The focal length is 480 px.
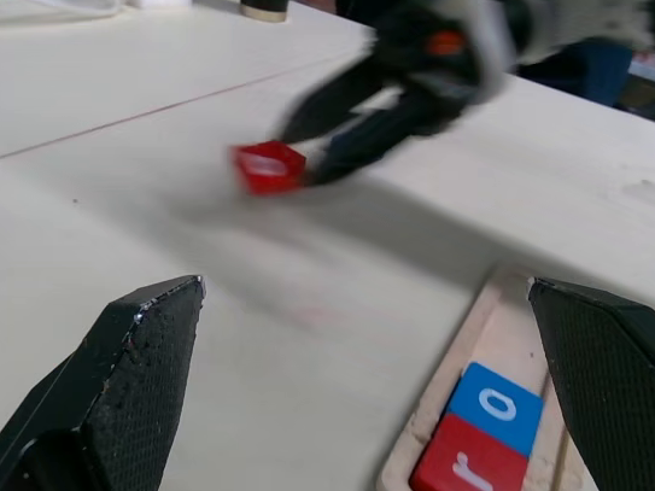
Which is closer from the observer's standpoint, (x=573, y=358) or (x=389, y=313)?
(x=573, y=358)

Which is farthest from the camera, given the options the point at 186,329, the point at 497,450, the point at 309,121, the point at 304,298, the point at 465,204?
the point at 465,204

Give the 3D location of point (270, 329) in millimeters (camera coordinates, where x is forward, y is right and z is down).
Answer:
(196, -23, 35)

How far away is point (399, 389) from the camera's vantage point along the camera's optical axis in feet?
0.61

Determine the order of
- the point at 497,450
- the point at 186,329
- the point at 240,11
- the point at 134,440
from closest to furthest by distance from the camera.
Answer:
the point at 134,440
the point at 186,329
the point at 497,450
the point at 240,11

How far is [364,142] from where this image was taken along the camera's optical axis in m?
0.23

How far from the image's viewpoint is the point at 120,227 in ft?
0.75

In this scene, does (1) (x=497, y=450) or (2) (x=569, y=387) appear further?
(1) (x=497, y=450)

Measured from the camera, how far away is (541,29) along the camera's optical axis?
0.24 meters

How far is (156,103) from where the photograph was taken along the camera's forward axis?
35.2 cm

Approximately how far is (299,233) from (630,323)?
0.20 meters

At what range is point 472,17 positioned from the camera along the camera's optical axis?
21.1 centimetres

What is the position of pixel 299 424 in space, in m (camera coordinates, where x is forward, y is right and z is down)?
(0.164, -0.010, 0.062)

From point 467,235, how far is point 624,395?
22.8 cm

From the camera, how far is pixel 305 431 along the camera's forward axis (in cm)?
16.2

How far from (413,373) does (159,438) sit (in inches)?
5.34

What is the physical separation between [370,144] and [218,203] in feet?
0.30

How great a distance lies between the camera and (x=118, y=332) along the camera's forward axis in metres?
0.07

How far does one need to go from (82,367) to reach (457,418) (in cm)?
14.0

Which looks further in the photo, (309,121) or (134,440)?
(309,121)

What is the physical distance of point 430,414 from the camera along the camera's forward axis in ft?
0.56

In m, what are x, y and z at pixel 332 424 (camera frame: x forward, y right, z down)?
(0.167, 0.002, 0.063)

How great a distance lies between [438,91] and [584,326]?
165 millimetres
